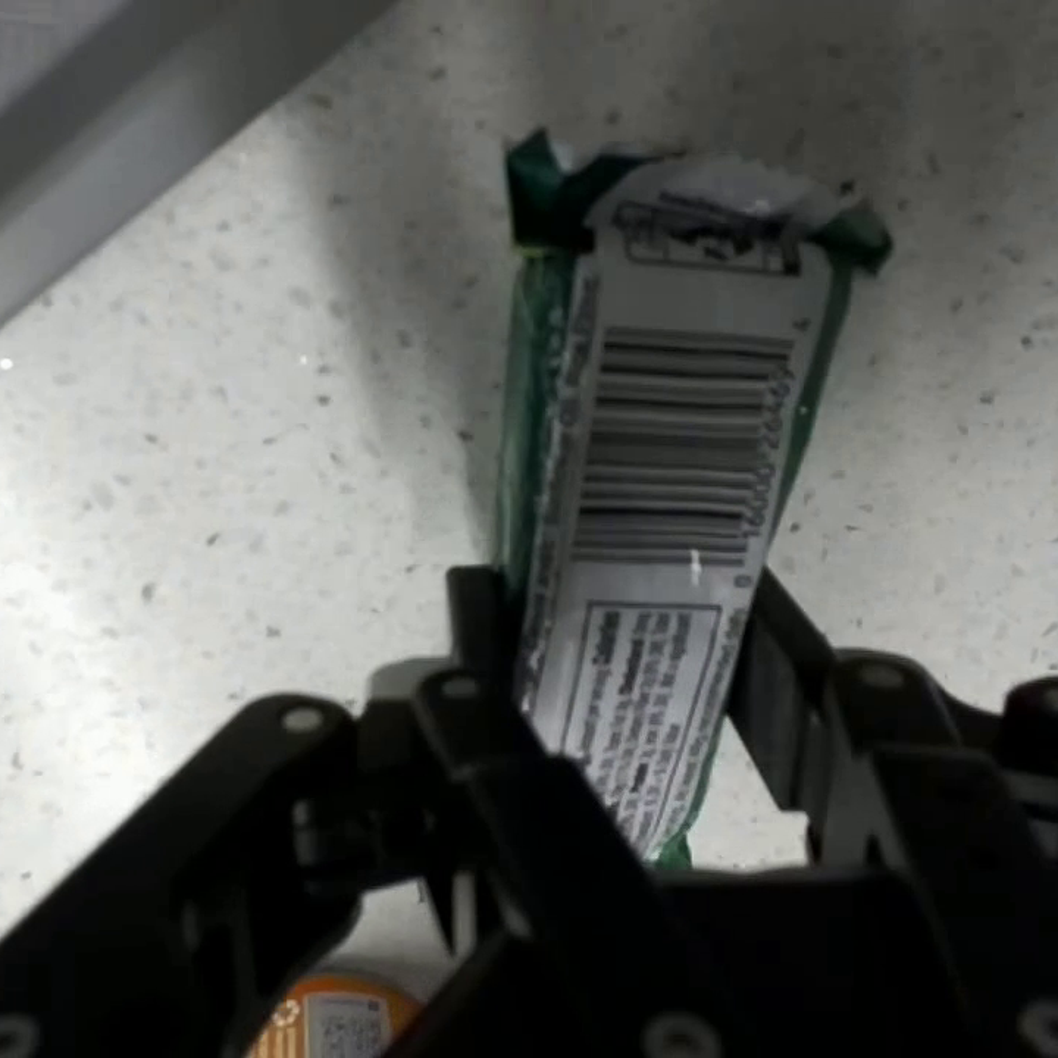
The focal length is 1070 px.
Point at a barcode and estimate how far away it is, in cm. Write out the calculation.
Pixel: (694, 384)
Edges: (668, 561), (701, 333)
Span in pixels = √((701 − 668)² + (561 − 333)²) = 230 px
True span ≈ 3.0 cm
Depth = focal length × true span / span in pixels = 1070 × 3.0 / 230 = 14.0 cm
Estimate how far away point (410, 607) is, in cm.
19.3
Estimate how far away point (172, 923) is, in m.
0.090
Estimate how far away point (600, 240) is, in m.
0.126
